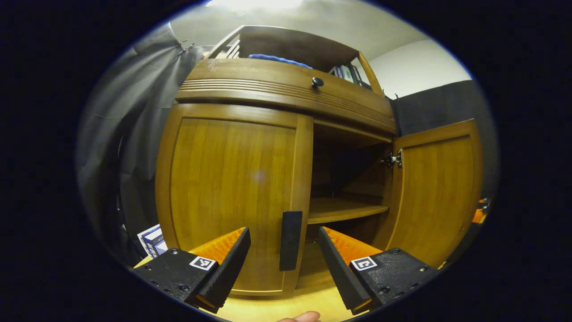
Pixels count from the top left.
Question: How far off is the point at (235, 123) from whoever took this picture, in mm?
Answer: Roughly 212 mm

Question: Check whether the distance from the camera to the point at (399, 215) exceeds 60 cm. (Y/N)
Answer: N

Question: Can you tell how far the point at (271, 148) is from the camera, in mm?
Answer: Roughly 224 mm

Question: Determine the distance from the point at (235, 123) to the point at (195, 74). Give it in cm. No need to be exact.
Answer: Roughly 17 cm

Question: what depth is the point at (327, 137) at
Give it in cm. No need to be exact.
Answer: Roughly 37 cm

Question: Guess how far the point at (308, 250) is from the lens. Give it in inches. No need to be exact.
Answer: Roughly 20 in

